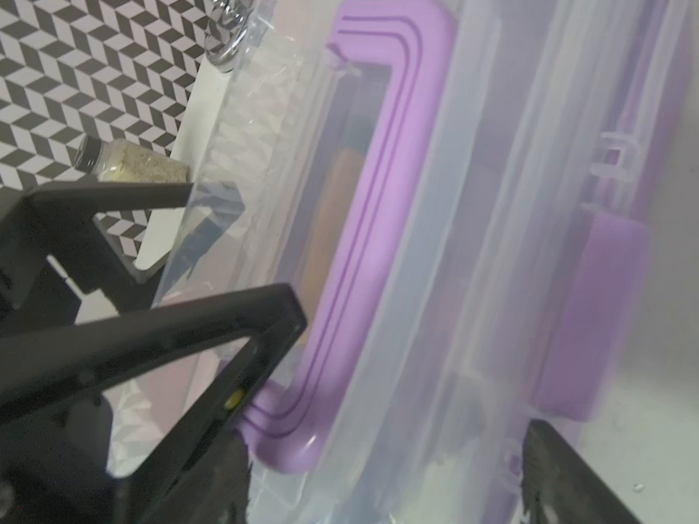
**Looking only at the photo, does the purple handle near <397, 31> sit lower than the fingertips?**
no

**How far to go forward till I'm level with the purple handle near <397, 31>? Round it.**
0.05 meters

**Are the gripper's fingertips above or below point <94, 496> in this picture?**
above

